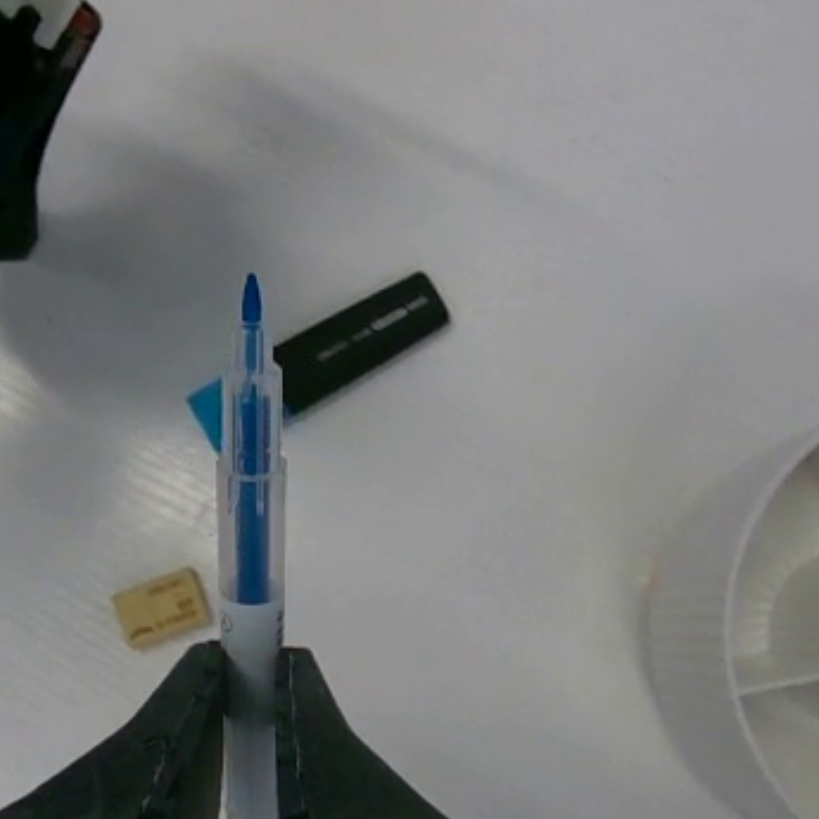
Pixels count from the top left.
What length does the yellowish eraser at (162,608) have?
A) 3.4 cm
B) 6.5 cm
A
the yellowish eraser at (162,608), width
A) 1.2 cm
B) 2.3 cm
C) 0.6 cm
B
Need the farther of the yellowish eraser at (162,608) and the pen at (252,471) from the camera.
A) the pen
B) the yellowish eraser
B
